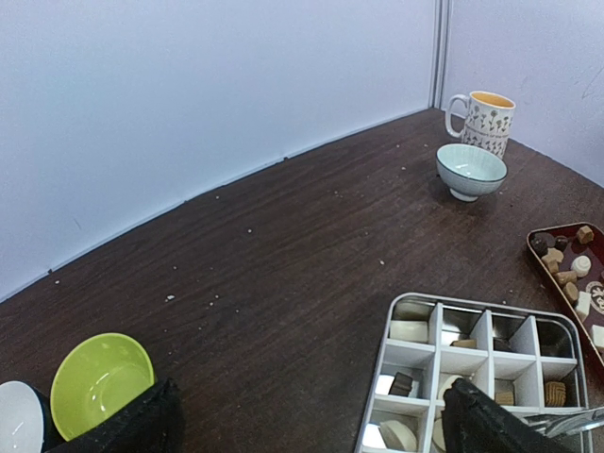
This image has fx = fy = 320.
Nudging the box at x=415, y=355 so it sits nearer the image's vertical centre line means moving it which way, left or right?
left
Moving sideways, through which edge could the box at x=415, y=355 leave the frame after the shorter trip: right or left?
right
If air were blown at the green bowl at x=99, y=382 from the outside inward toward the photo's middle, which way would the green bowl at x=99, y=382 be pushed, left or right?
right
